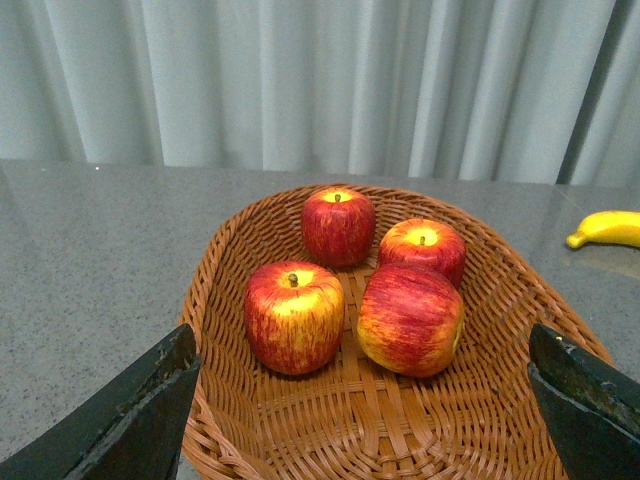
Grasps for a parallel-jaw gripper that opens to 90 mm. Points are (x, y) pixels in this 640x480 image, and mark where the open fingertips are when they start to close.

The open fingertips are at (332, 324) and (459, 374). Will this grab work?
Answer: No

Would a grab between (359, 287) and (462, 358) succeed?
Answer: Yes

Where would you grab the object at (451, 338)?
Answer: [[353, 298], [471, 342]]

